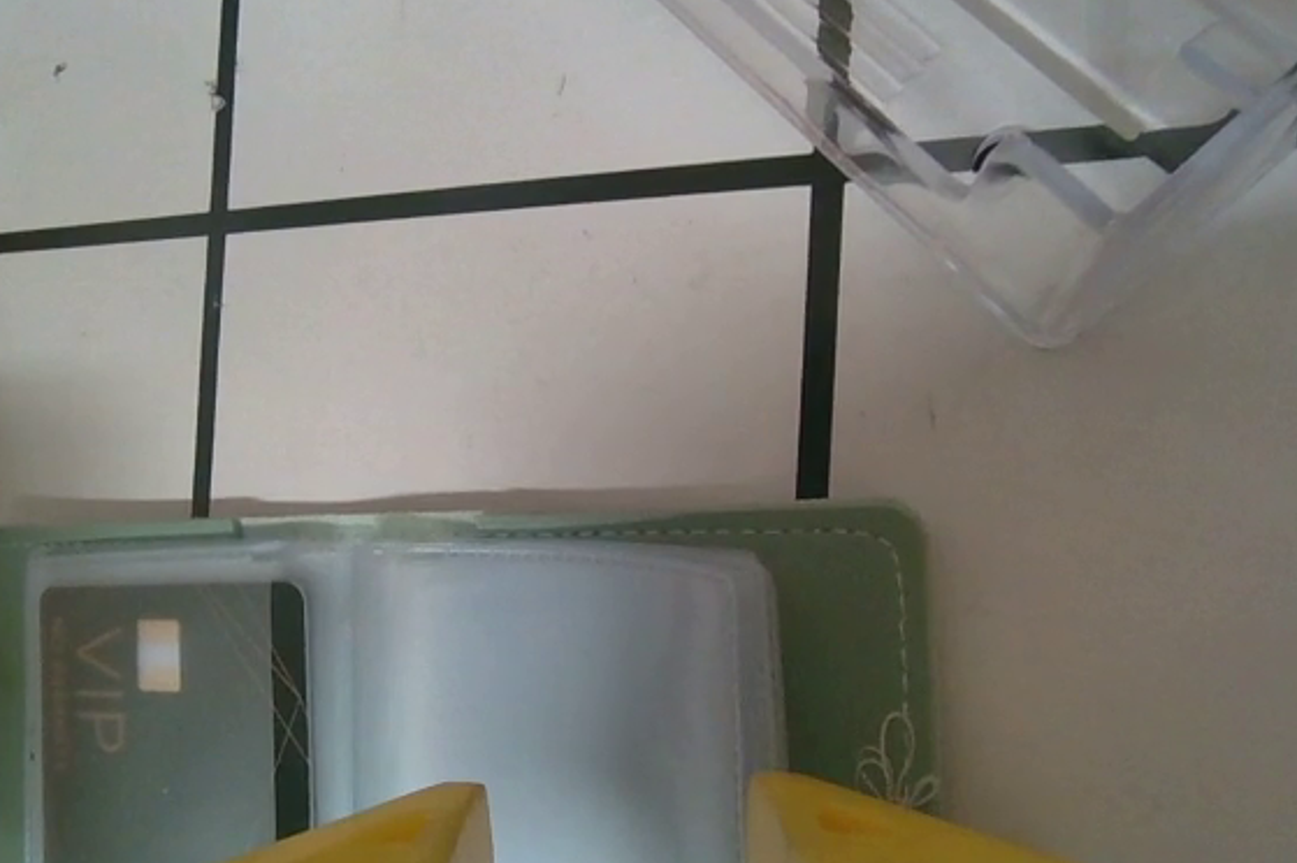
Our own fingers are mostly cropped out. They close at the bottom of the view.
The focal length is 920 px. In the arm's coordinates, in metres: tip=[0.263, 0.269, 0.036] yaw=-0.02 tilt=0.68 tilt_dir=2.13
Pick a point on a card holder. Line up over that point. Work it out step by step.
Card holder: at (852, 646)
Where the gripper would land: (682, 784)
Gap right in the image ≈ 0.021 m
Gap up in the image ≈ 0.017 m
Image right, in the arm's axes = (cos(yaw), sin(yaw)) = (cos(-0.02), sin(-0.02)) = (1.000, -0.020)
Image up, in the arm's axes = (-sin(yaw), cos(yaw)) = (0.020, 1.000)
Move = gap right × image right + gap up × image up = 0.021 × (1.000, -0.020) + 0.017 × (0.020, 1.000) = (0.021, 0.017) m
New position = tip + move = (0.263, 0.269) + (0.021, 0.017) = (0.284, 0.286) m
Length of the move = √(0.021² + 0.017²) = 0.027 m
Lined up to begin with (within 0.02 m)? 0.027 ≥ 0.02, so no
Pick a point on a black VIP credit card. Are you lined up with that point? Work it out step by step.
Black VIP credit card: at (168, 724)
Where the gripper would land: (682, 784)
Gap right in the image ≈ -0.083 m
Gap up in the image ≈ 0.003 m
Image right, in the arm's axes = (cos(yaw), sin(yaw)) = (cos(-0.02), sin(-0.02)) = (1.000, -0.020)
Image up, in the arm's axes = (-sin(yaw), cos(yaw)) = (0.020, 1.000)
Move = gap right × image right + gap up × image up = -0.083 × (1.000, -0.020) + 0.003 × (0.020, 1.000) = (-0.083, 0.005) m
New position = tip + move = (0.263, 0.269) + (-0.083, 0.005) = (0.180, 0.274) m
Length of the move = √((-0.083)² + 0.005²) = 0.083 m
Lined up (within 0.02 m)? 0.083 ≥ 0.02, so no
